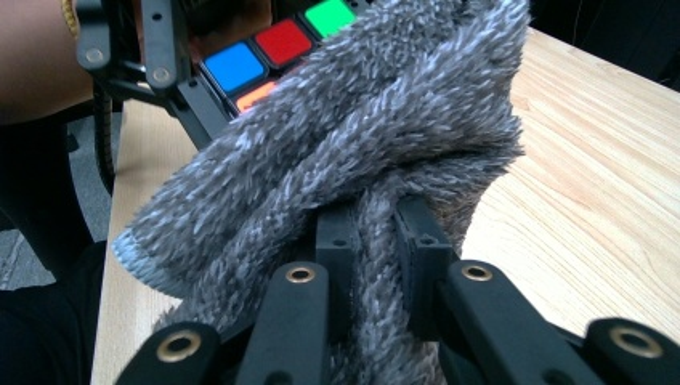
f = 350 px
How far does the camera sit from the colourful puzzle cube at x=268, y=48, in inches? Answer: 4.9 in.
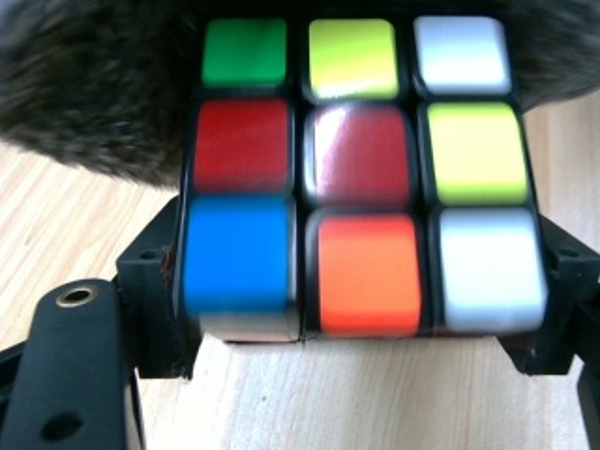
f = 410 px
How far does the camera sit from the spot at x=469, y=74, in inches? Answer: 3.1 in.
